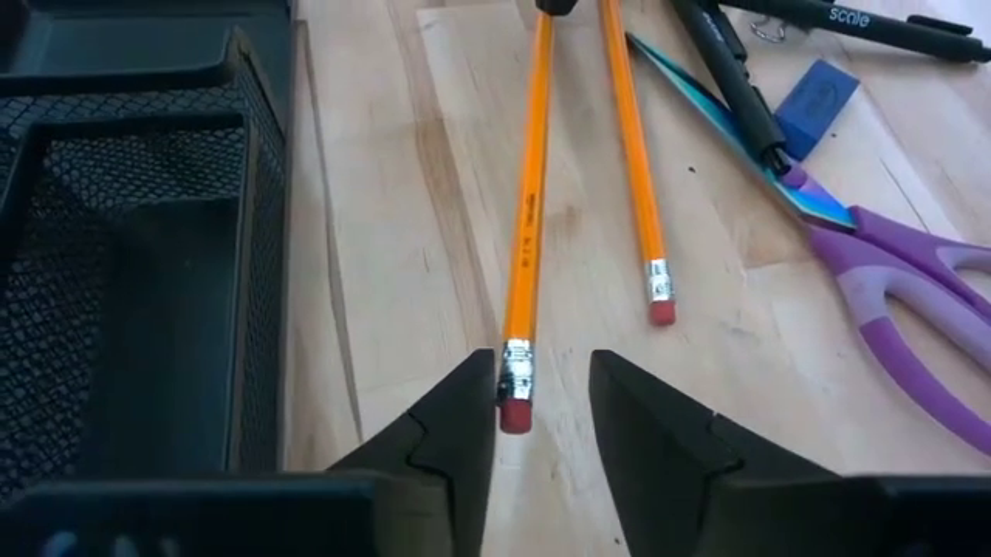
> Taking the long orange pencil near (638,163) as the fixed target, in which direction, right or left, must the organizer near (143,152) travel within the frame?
right
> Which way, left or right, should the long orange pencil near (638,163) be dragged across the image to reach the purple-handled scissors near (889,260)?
right
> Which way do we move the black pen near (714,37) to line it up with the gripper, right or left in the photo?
left
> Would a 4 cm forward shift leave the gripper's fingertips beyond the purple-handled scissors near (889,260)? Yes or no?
no
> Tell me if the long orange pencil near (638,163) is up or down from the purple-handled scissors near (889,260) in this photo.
up
